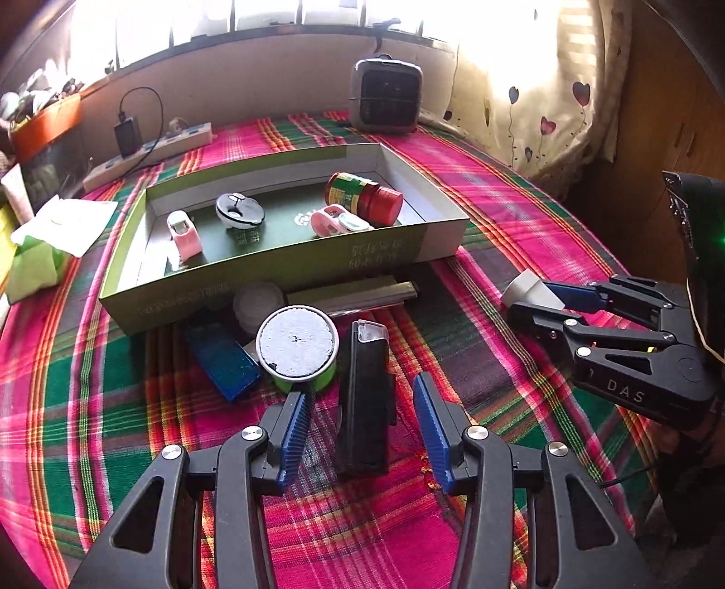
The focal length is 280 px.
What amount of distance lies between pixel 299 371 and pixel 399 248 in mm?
103

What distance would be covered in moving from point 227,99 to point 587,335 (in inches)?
26.51

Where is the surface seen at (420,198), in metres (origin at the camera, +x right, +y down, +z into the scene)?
(0.050, -0.094, 0.222)

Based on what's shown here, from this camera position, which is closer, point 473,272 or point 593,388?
point 593,388

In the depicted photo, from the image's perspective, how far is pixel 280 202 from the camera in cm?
22.6

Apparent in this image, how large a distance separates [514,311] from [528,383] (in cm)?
4.5

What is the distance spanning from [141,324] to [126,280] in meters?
0.044

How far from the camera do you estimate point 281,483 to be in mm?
63

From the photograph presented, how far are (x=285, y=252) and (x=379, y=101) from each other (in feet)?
1.222

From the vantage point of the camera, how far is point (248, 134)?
377 mm

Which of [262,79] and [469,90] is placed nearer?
[262,79]

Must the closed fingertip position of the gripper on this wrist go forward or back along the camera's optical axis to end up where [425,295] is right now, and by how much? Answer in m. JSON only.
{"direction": "forward", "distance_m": 0.046}

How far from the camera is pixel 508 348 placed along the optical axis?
0.508 ft

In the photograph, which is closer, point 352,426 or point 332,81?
point 352,426

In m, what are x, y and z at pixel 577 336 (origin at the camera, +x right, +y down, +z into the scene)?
(0.111, 0.015, 0.111)

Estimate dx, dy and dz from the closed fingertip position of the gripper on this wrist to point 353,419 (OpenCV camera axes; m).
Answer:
(-0.003, 0.007, -0.033)

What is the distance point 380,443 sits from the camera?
0.095m

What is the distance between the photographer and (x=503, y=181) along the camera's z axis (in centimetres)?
33.1

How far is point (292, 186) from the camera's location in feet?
0.801

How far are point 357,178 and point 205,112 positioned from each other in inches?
19.75

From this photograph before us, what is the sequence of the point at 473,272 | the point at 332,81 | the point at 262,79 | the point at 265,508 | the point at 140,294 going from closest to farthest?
the point at 265,508 < the point at 140,294 < the point at 473,272 < the point at 262,79 < the point at 332,81

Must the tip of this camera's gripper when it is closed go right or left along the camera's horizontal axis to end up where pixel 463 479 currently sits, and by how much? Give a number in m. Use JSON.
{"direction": "right", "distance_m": 0.028}

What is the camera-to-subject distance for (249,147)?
1.089 feet

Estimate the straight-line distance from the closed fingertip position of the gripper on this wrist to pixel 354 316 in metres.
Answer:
0.041

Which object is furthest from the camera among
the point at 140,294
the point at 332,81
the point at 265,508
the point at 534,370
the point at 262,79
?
the point at 332,81

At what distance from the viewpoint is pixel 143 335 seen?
0.443 feet

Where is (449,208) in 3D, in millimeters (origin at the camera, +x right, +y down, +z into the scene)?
(66, -74, 192)
